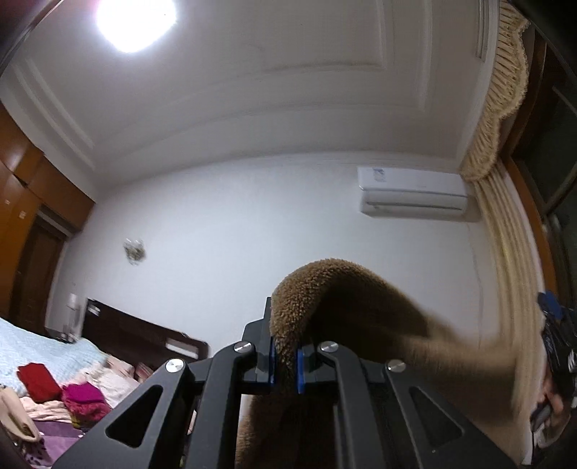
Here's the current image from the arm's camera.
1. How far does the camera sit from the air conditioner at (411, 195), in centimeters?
Approximately 127.2 cm
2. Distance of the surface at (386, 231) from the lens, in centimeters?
Approximately 138.2 cm
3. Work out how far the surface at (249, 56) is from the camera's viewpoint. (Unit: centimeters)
Approximately 113.4 cm
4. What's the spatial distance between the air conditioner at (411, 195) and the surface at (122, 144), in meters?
Approximately 3.019 m
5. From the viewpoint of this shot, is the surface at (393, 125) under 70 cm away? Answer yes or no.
No
